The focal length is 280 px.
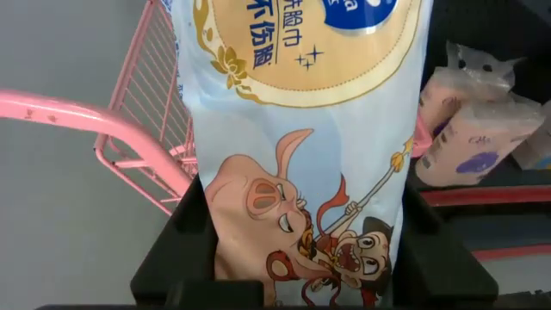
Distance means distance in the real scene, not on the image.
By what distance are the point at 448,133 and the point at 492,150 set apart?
82 mm

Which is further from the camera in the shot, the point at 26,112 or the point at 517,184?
the point at 517,184

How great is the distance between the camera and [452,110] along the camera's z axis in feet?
1.848

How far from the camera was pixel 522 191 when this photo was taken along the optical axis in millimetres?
687

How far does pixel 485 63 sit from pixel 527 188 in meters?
0.351

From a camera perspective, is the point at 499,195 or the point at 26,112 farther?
the point at 499,195

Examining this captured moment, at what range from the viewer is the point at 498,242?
3.339ft

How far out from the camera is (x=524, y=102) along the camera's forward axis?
1.749 feet

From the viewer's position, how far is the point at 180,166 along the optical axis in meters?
0.314

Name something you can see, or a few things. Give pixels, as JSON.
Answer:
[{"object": "tissue pack", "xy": [300, 172]}]

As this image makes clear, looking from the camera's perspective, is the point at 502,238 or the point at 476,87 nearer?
the point at 476,87

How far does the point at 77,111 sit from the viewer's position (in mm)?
236

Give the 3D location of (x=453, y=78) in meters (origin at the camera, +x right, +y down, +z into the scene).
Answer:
(0.349, -0.157, 0.543)

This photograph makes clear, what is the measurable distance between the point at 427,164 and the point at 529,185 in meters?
0.321

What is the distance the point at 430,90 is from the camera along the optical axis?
0.562 meters

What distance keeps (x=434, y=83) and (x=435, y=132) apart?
10.3cm

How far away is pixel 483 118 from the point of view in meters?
0.494

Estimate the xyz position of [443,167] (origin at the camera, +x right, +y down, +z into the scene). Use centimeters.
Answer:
(34.3, 1.4, 56.4)
